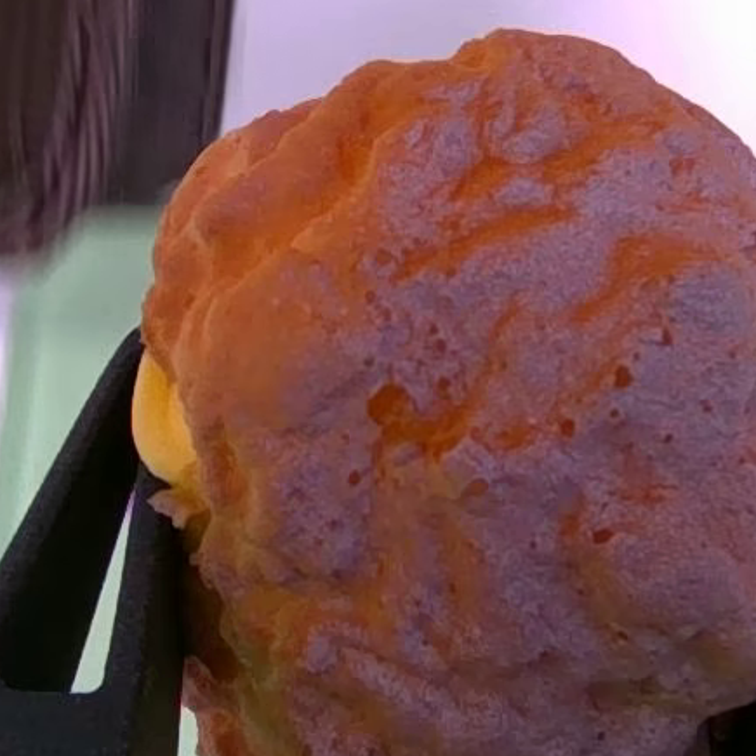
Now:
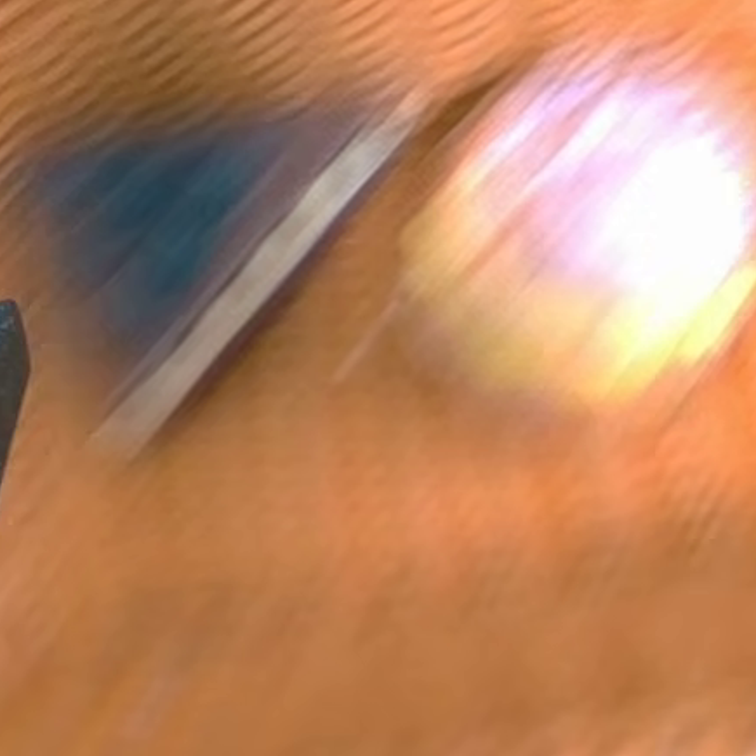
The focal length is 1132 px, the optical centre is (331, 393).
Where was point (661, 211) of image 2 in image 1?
out of view
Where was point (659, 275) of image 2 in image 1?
out of view
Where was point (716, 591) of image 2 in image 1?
out of view
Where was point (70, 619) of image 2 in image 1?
out of view
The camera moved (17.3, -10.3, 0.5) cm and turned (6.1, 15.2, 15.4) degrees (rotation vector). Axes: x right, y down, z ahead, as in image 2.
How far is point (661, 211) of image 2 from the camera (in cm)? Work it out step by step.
In image 1: out of view, so can't triangulate
Estimated depth ≈ 25.5 cm
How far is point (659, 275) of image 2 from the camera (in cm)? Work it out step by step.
In image 1: out of view, so can't triangulate
Estimated depth ≈ 25.5 cm
